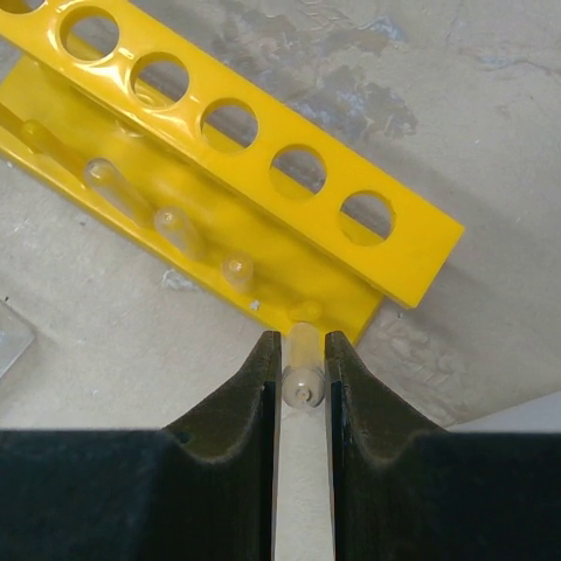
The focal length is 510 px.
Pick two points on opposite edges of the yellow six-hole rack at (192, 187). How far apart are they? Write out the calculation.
True size ≈ 17.9 cm
Opposite edges: (23, 52), (415, 305)
Apparent size = √((415 − 23)² + (305 − 52)²) = 467 px
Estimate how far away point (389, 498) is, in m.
0.048
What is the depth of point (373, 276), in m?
0.192
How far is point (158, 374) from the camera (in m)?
0.270
